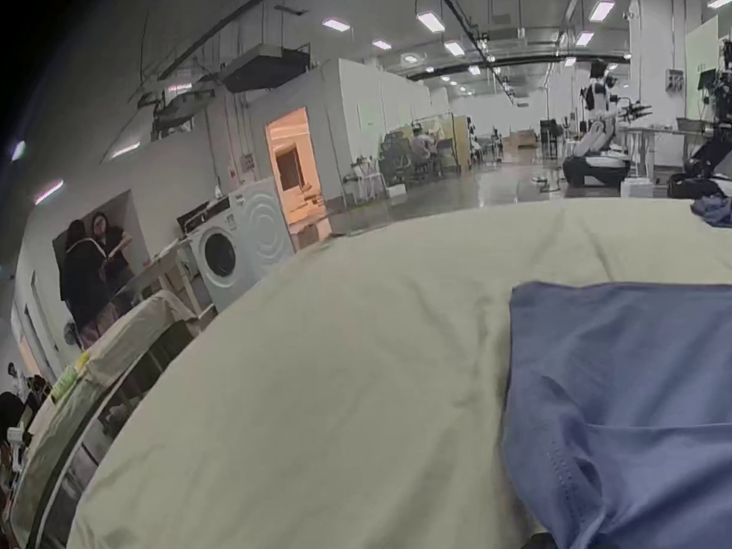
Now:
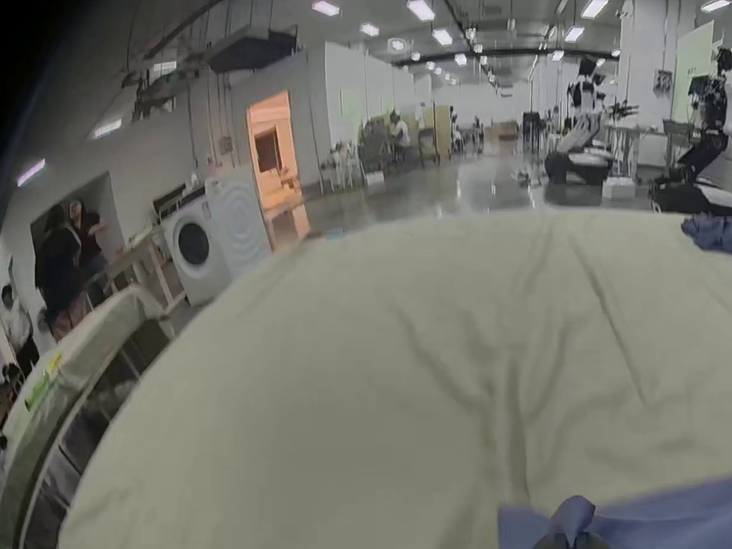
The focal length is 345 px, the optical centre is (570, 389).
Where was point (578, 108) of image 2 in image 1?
[591, 111]
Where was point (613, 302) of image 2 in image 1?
[618, 267]
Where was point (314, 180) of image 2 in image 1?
[336, 195]
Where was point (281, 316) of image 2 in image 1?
[302, 298]
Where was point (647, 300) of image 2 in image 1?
[651, 265]
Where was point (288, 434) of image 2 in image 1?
[299, 385]
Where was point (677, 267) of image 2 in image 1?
[684, 239]
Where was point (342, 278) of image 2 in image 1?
[361, 264]
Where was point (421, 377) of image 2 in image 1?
[427, 331]
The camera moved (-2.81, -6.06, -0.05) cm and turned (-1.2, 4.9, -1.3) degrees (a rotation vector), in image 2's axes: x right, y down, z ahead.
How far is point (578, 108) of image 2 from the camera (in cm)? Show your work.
In image 1: (591, 111)
Lens distortion: too large to triangulate
Depth by eye: about 297.8 cm
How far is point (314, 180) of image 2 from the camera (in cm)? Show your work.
In image 1: (336, 195)
Lens distortion: too large to triangulate
Depth by eye: about 456.3 cm
